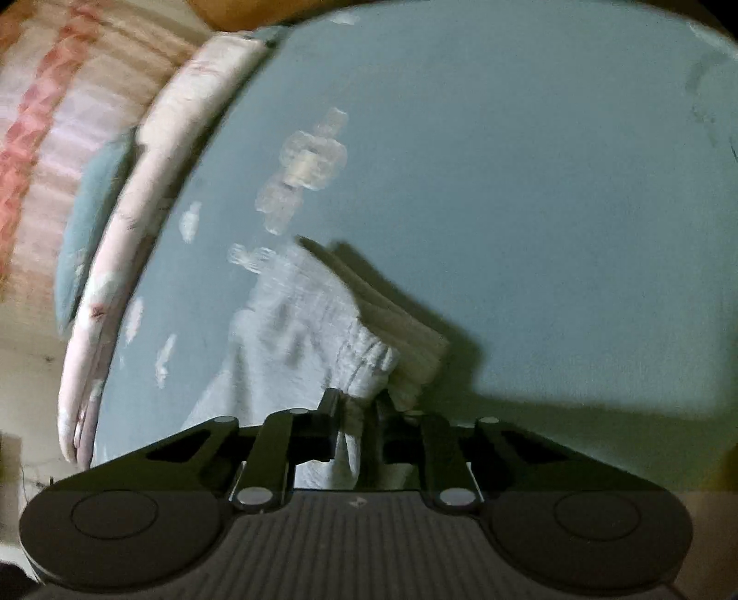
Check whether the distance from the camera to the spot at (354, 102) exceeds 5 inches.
yes
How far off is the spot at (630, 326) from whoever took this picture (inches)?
Around 4.8 inches.
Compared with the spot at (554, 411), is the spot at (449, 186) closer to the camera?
no
